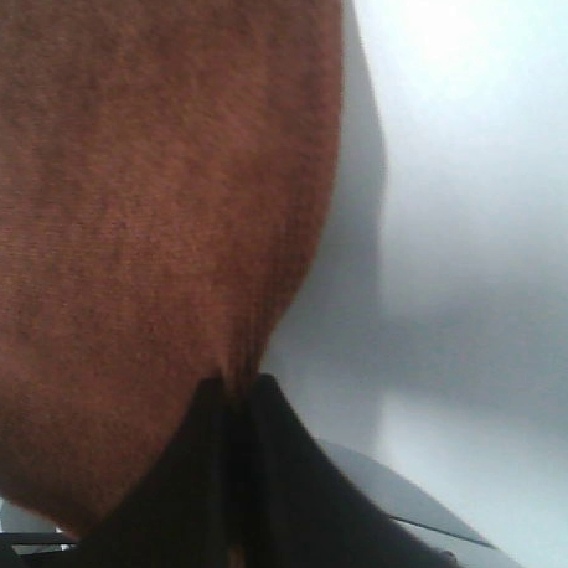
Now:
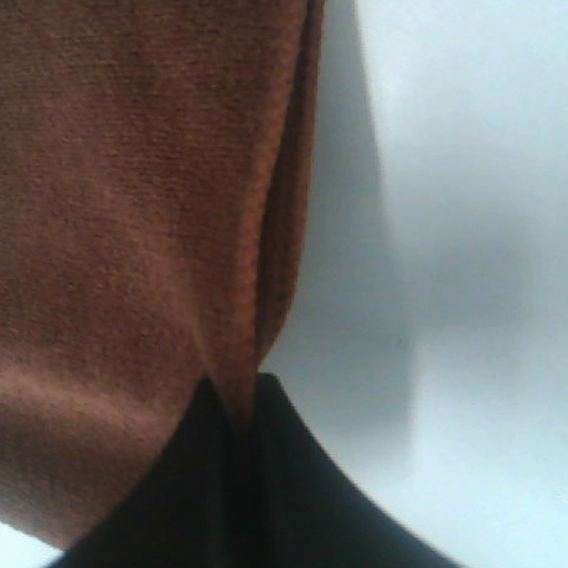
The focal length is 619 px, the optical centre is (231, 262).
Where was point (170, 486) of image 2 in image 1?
on the gripper
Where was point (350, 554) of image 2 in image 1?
on the gripper
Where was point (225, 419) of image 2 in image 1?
on the gripper
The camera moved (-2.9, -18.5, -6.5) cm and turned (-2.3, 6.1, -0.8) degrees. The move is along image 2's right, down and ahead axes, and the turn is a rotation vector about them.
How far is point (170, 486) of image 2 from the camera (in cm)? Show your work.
Same point in image 1: it moves with the camera, so can't triangulate
Depth ~ 8.0 cm
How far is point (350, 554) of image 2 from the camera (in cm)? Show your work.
Same point in image 1: it moves with the camera, so can't triangulate
Depth ~ 6.5 cm
